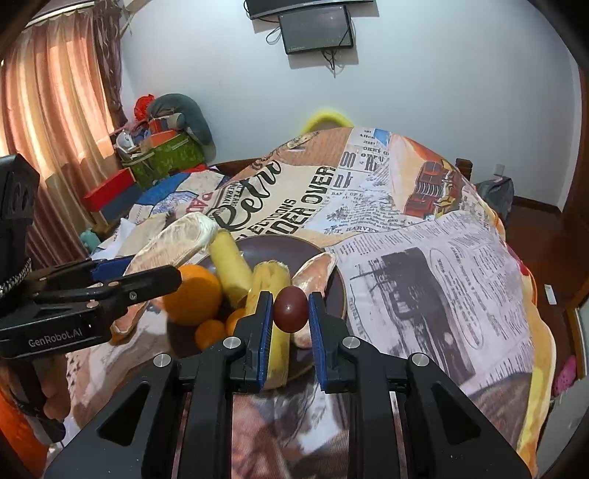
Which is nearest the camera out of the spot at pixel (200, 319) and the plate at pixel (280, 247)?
The spot at pixel (200, 319)
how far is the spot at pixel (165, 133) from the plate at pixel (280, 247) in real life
1551 mm
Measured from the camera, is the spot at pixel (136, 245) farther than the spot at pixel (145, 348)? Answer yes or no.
Yes
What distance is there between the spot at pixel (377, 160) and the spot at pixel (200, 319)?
483 mm
